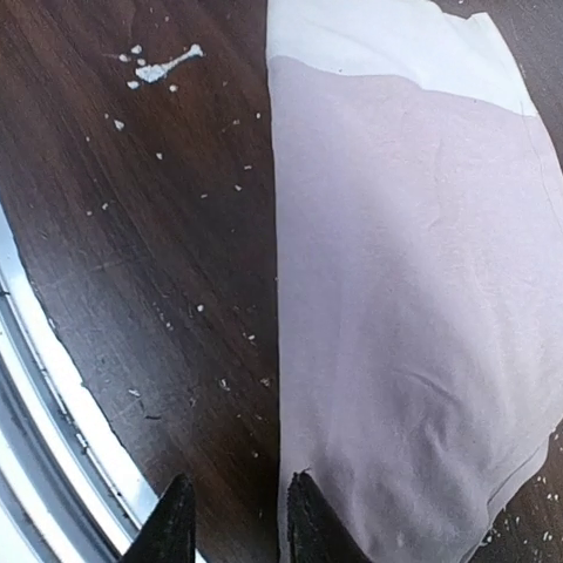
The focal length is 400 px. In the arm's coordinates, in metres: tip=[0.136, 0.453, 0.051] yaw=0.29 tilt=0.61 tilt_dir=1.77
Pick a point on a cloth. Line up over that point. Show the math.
Cloth: at (438, 292)
Going straight down, the gripper lands at: (235, 458)
Offset right in the picture ≈ 0.082 m
Offset up in the picture ≈ 0.058 m
Picture right, in the arm's axes = (cos(yaw), sin(yaw)) = (cos(0.29), sin(0.29)) = (0.958, 0.286)
Picture up, in the arm's axes = (-sin(yaw), cos(yaw)) = (-0.286, 0.958)
Move = offset right × picture right + offset up × picture up = 0.082 × (0.958, 0.286) + 0.058 × (-0.286, 0.958) = (0.062, 0.079) m
New position = tip + move = (0.136, 0.453) + (0.062, 0.079) = (0.198, 0.532) m
Length of the move = √(0.062² + 0.079²) = 0.100 m
Lined up already (within 0.02 m)? 0.100 ≥ 0.02, so no
